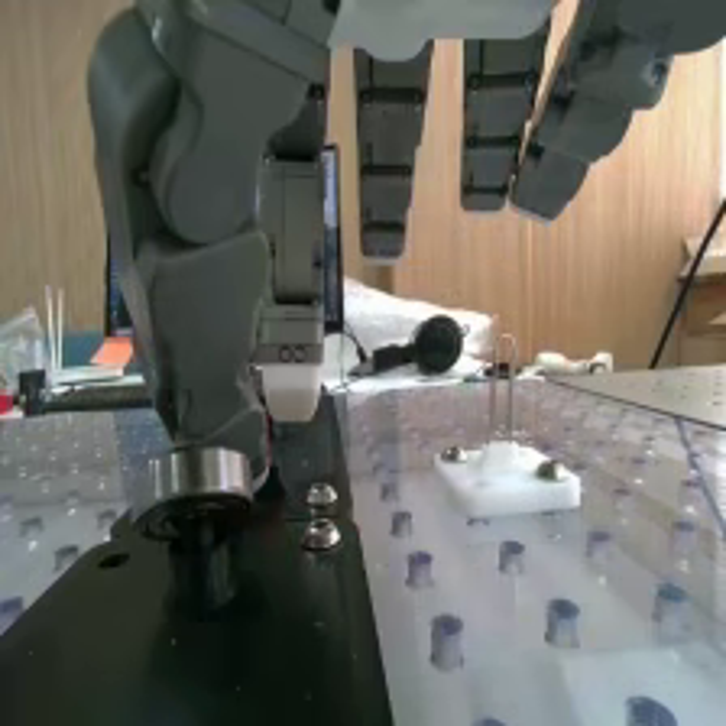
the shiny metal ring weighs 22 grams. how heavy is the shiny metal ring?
the shiny metal ring weighs 22 grams.
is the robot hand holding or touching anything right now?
it looks like a fingertip or thumb is touching the shiny metal ring.
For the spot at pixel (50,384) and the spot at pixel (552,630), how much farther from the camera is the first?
0.902 m.
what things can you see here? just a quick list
grey robot hand, metal ring, black plate, clear board with holes, white block, screws, wooden wall
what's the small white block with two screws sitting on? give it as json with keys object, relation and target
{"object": "white block", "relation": "on", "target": "clear board with holes"}
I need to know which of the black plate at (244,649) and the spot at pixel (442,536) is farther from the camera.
The spot at pixel (442,536).
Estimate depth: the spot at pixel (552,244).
2.731 m.
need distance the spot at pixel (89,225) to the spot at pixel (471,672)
3.039 m.
